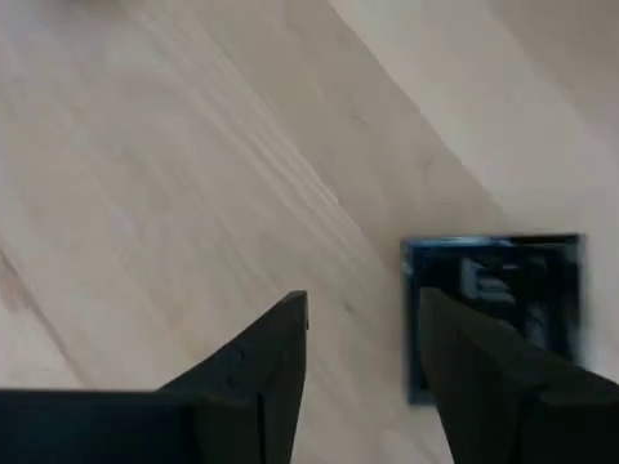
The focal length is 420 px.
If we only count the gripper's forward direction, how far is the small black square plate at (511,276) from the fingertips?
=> The axial distance from the jaws to the small black square plate is 4.0 cm.
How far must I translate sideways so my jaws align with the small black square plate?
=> Lining my fingers up with the small black square plate takes a sideways move of 5.9 cm to the right.
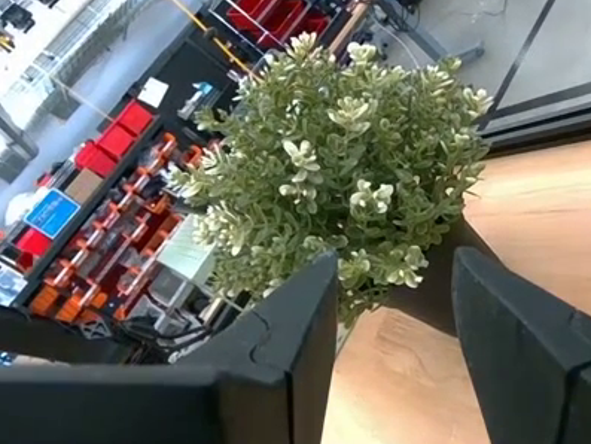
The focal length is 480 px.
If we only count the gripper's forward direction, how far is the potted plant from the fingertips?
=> The axial distance from the jaws to the potted plant is 13.9 cm.
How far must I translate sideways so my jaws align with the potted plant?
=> Lining my fingers up with the potted plant takes a sideways move of 1.2 cm to the left.
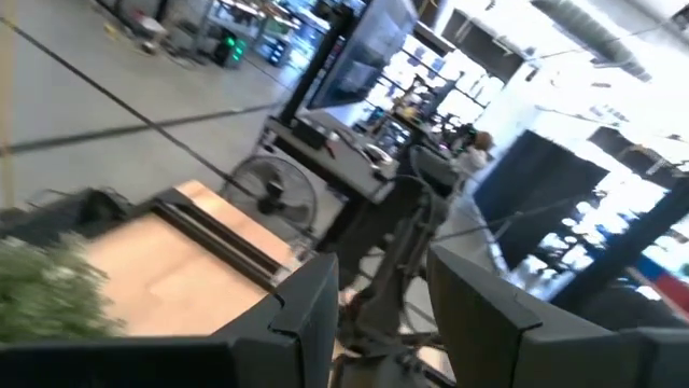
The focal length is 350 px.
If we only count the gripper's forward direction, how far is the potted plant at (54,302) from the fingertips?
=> The axial distance from the jaws to the potted plant at (54,302) is 12.5 cm.
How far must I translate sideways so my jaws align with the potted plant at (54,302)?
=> Lining my fingers up with the potted plant at (54,302) takes a sideways move of 23.7 cm to the left.
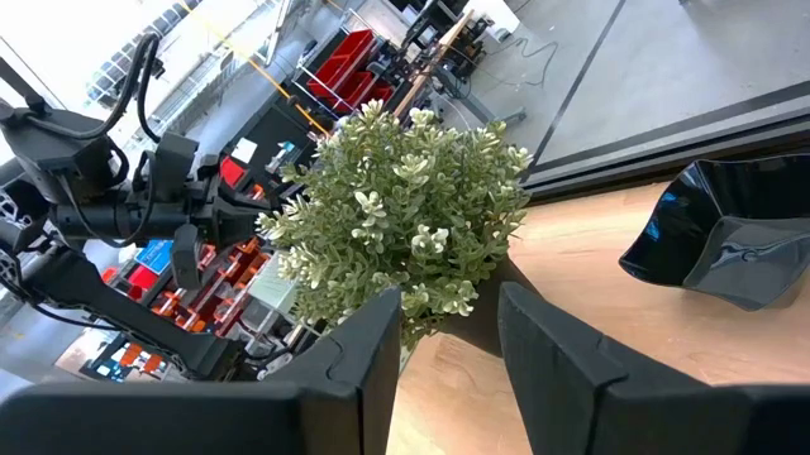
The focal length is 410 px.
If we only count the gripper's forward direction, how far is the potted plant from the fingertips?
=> The axial distance from the jaws to the potted plant is 13.8 cm.
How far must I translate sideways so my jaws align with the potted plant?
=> Lining my fingers up with the potted plant takes a sideways move of 1.0 cm to the left.
